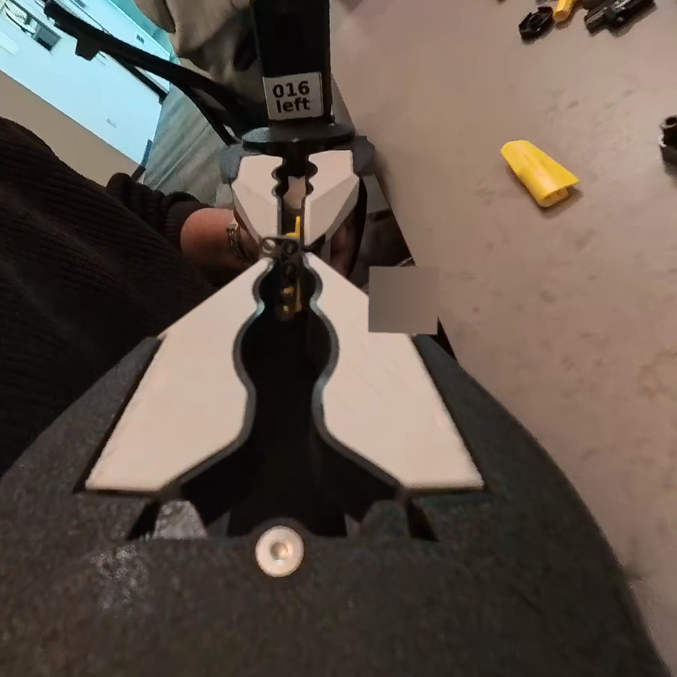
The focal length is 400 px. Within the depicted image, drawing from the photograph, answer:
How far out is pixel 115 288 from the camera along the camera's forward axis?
10.80 inches

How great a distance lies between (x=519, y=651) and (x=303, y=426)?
0.212 m

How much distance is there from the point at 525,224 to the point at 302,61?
0.169 m

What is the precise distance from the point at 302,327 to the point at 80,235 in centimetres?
19.2

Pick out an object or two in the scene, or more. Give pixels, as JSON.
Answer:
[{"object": "yellow beam", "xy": [296, 225]}]

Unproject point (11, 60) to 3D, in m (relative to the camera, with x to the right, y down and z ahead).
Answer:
(-2.828, -2.406, 2.909)

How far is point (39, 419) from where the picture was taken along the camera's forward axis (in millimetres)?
201

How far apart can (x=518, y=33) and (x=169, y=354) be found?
25.2cm

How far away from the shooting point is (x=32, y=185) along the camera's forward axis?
266mm

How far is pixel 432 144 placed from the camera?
225mm

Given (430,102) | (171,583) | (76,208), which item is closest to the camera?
(171,583)

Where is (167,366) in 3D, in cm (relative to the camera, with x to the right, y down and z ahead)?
(-3.8, 0.6, 8.4)

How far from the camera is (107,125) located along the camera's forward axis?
354.8 cm

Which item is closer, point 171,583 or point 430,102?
point 171,583

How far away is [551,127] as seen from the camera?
0.183 meters

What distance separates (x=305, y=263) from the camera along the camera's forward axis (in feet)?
0.407

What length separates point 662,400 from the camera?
5.12 inches

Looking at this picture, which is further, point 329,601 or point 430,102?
point 430,102
